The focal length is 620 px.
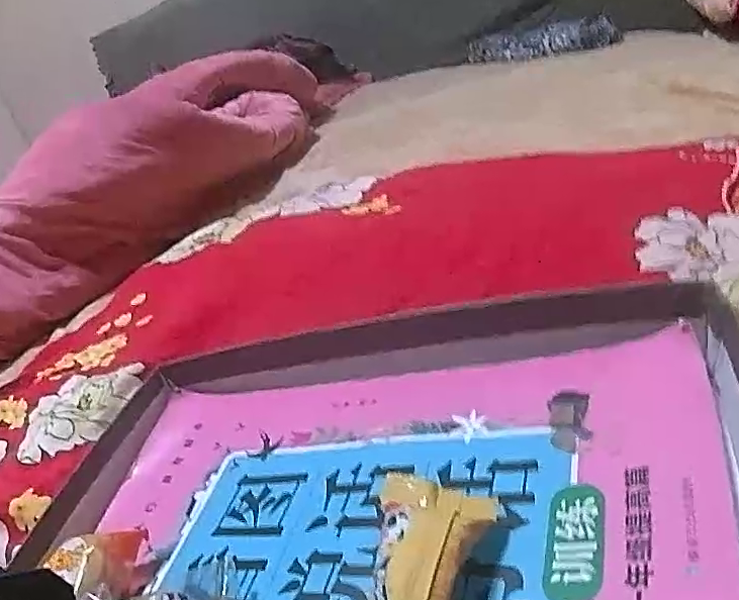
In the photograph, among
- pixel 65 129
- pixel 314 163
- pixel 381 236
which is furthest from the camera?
pixel 314 163

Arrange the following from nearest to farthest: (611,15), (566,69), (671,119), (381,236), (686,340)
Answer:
1. (686,340)
2. (381,236)
3. (671,119)
4. (566,69)
5. (611,15)

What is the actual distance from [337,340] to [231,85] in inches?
42.31

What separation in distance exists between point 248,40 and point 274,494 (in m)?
2.112

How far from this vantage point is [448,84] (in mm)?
1402

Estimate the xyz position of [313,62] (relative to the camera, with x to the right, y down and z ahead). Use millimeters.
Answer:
(-165, -754, 1840)

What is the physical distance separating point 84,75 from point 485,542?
2.817 metres

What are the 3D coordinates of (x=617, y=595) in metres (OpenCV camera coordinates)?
(0.076, 0.085, 0.160)

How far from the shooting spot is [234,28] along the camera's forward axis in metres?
2.066

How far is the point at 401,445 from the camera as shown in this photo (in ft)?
0.851

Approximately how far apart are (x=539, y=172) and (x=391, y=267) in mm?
191

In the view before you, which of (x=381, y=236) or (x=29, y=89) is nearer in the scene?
(x=381, y=236)

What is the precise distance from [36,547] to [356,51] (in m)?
1.967

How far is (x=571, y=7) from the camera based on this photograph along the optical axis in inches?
66.87

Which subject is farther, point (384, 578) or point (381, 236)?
point (381, 236)

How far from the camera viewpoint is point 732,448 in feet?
0.619

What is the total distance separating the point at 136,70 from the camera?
2224 millimetres

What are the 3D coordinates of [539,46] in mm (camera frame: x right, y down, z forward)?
(456, -724, 1582)

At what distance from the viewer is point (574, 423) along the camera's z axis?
0.235 metres

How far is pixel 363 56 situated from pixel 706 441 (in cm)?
197.4

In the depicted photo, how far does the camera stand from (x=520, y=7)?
1754 mm

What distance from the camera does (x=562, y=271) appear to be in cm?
36.3

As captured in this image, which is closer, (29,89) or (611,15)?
(611,15)
